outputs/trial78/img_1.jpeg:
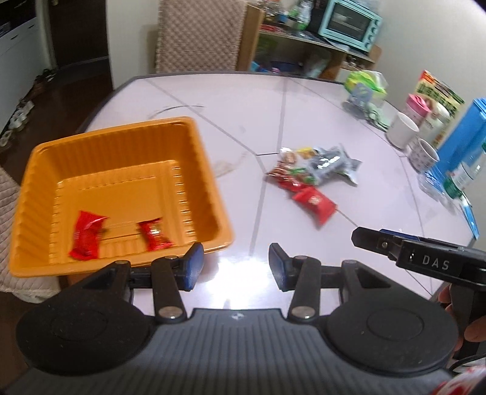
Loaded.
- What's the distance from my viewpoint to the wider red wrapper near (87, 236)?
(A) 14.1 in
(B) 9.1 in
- B
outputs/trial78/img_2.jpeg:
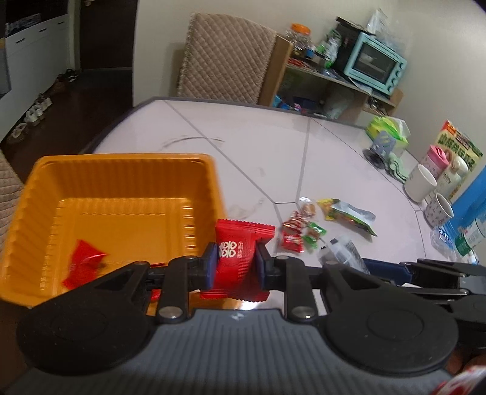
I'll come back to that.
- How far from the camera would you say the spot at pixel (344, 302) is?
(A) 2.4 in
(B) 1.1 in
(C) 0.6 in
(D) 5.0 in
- A
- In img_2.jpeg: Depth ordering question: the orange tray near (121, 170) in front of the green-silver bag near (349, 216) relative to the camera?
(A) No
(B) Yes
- B
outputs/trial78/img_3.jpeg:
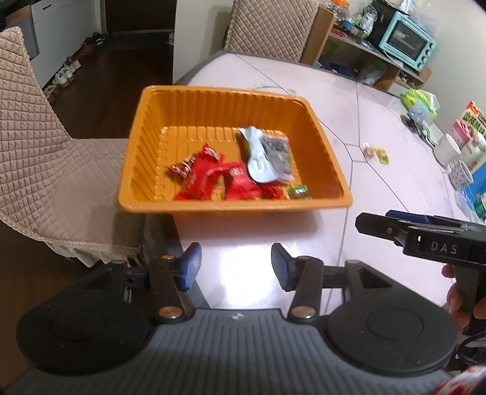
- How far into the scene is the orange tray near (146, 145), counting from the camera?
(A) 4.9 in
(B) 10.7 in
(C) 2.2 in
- B
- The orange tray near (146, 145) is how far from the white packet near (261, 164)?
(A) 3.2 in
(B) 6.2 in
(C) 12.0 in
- B
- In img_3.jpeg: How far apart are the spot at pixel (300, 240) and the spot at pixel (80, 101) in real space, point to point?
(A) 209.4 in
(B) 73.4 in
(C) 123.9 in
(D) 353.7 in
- B
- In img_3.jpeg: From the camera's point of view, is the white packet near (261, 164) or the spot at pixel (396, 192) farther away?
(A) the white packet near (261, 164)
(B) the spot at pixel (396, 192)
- B
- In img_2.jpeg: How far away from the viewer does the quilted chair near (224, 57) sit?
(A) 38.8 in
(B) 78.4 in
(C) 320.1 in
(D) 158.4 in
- A
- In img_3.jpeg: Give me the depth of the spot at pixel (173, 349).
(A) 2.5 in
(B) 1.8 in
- B
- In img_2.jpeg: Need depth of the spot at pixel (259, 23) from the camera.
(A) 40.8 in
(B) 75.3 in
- A
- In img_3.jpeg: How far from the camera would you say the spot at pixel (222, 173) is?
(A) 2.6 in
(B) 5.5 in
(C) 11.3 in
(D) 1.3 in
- C
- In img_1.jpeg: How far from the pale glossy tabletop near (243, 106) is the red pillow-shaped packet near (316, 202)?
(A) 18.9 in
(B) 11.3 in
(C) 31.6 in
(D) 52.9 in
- B
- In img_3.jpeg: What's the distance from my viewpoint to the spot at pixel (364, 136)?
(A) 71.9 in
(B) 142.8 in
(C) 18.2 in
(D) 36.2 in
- C
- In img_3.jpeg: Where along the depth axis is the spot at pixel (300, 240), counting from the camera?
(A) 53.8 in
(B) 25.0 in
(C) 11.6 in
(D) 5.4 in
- C
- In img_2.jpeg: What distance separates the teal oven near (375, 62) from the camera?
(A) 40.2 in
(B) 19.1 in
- A
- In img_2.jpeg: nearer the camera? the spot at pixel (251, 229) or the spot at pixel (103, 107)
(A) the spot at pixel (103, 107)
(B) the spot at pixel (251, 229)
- B
